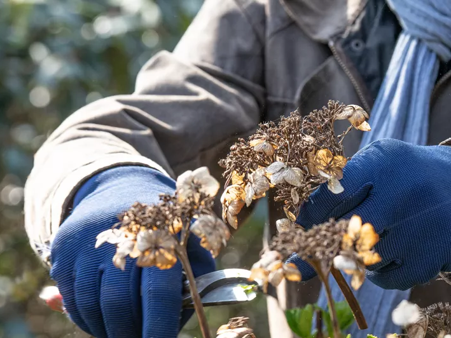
Query: If I'm looking through this camera, how far away is the jacket cuff at (64, 200)? (Unit: cm) No need to be exact. Answer in JSON.
Result: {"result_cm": 114}
Query: Give me the direct distance from the hydrangea stem at (207, 335) to the pruning shears at (206, 284). (Unit: cm) No need to be exact. Answer in JSON.
Result: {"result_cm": 15}
Query: Compute the depth of the hydrangea stem at (207, 335) in camera coordinates. (Unit: cm) No need to be exact. Answer in JSON.
Result: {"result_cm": 74}
Query: Roughly how far is the blue knit glove at (412, 208) from the jacket cuff at (64, 200) in the actual scene? (Unit: cm) No need to be exact. Answer in JSON.
Result: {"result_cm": 35}
